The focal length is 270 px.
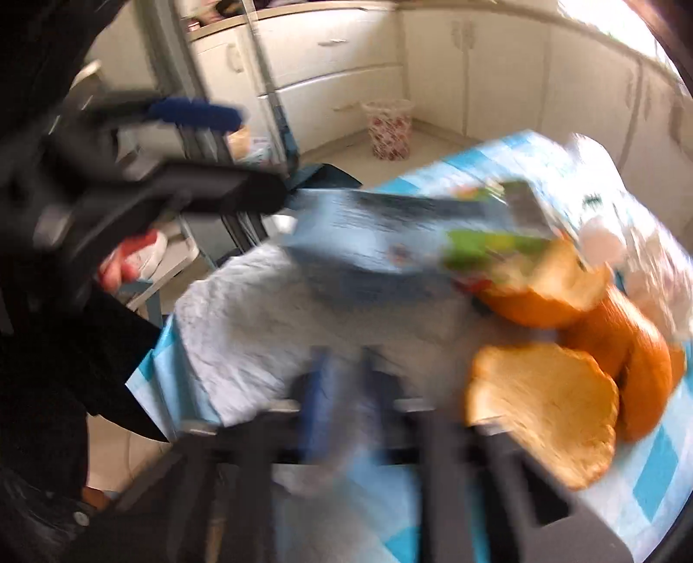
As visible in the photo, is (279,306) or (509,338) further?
(279,306)

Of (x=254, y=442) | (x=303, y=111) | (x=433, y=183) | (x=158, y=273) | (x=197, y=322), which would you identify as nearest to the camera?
(x=254, y=442)

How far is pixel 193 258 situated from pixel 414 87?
4.353 ft

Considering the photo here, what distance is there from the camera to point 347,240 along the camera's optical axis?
11.6cm

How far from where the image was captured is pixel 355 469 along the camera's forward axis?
9.8 cm

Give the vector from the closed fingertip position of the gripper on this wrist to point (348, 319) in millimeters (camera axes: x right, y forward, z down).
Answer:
(0, 13, -21)

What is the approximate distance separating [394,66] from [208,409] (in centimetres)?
148.3

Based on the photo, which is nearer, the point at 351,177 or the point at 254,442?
the point at 254,442

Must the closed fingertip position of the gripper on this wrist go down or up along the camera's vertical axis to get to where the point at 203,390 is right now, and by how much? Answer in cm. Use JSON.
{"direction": "down", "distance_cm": 1.9}

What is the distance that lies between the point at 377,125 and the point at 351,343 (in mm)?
1077

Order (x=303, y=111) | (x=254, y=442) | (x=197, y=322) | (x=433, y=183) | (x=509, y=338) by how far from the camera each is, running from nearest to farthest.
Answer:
1. (x=254, y=442)
2. (x=509, y=338)
3. (x=197, y=322)
4. (x=433, y=183)
5. (x=303, y=111)

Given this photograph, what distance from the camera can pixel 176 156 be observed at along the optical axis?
0.176 feet

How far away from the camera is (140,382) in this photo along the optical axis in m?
0.138

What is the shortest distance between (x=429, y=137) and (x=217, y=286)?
137.8 centimetres

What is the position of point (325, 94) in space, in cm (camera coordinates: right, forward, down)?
(-9.2, 91.9, -84.2)

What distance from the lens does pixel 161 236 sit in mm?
360

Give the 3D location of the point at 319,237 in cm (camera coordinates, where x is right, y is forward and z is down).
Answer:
(-1.2, 11.6, -2.3)

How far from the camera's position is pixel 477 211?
0.361ft

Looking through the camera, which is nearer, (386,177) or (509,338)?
(509,338)

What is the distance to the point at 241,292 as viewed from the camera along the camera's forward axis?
160mm

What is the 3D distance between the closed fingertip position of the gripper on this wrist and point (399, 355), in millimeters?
26

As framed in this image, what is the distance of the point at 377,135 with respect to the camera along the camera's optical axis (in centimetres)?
98.3

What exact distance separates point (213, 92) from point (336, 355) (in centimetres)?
101.0

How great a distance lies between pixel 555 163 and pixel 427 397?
1.047 ft

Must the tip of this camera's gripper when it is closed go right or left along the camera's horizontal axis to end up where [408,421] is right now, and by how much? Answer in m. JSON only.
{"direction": "right", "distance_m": 0.018}

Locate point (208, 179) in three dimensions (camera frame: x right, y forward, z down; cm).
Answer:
(-3.6, 5.9, -2.9)

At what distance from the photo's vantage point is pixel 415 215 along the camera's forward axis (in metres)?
0.116
